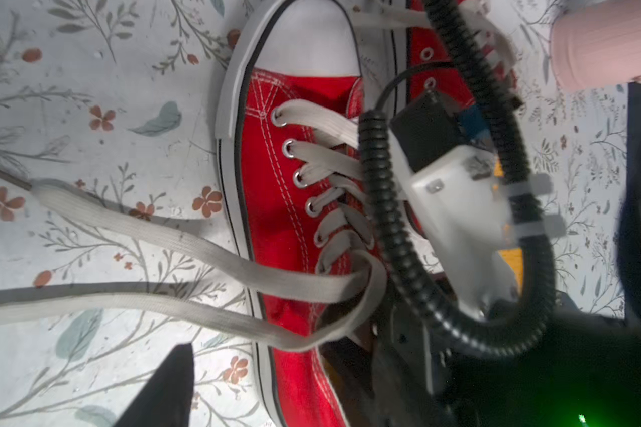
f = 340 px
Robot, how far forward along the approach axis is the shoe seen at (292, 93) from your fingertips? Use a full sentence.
The forward offset of the shoe seen at (292, 93) from the gripper's fingertips along the gripper's axis is 11.3 cm.
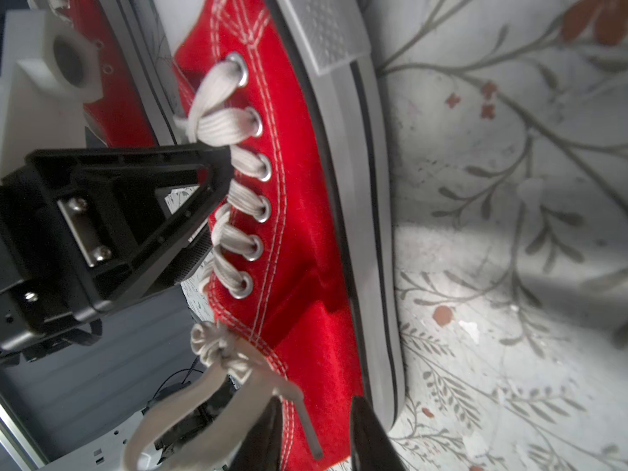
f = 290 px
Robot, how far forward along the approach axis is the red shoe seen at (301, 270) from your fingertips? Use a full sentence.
The forward offset of the red shoe seen at (301, 270) from the gripper's fingertips along the gripper's axis is 3.6 cm.
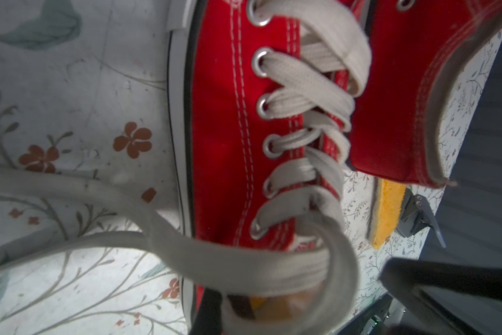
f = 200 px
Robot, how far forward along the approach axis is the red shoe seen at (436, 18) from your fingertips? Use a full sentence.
The forward offset of the red shoe seen at (436, 18) from the gripper's fingertips along the gripper's axis is 6.0 cm.
